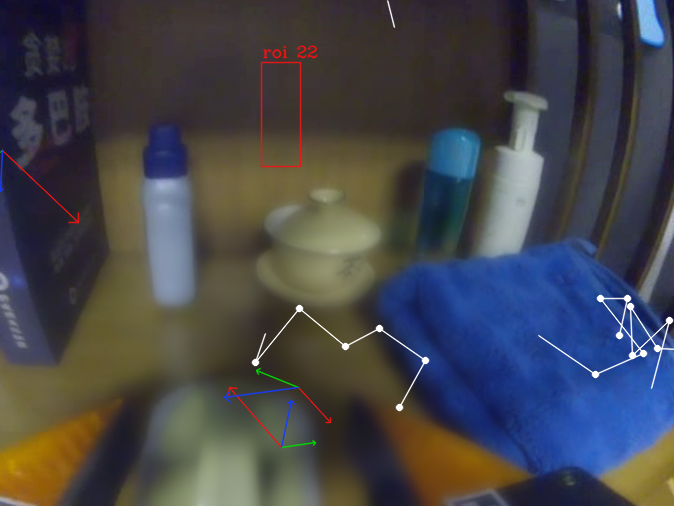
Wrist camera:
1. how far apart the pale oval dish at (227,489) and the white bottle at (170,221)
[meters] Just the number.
0.187
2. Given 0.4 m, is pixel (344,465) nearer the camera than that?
yes
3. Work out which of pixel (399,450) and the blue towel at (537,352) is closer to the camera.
pixel (399,450)
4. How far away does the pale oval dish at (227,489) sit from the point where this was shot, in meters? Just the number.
0.109
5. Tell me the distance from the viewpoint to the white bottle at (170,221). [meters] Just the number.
0.246
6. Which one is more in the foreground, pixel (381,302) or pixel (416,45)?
pixel (381,302)
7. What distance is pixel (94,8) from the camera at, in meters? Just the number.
0.234
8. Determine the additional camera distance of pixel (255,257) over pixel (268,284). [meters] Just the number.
0.066
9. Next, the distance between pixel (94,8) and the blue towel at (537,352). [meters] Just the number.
0.388
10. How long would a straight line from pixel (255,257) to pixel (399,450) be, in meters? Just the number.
0.271
